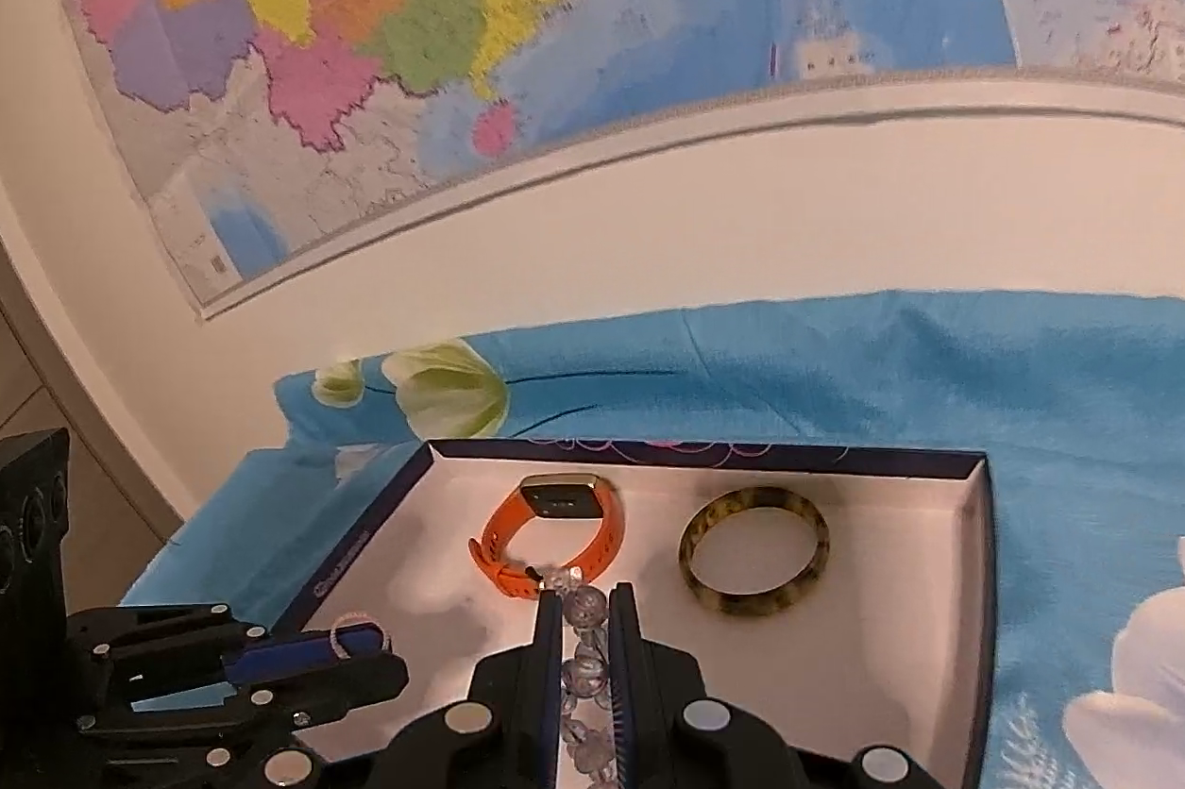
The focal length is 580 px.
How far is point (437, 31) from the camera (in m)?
0.254
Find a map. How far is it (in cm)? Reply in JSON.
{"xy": [328, 22], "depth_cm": 26.6}
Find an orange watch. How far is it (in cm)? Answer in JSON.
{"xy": [574, 495], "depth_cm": 27.2}
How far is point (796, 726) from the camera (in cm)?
16.7
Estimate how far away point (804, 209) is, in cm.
25.3
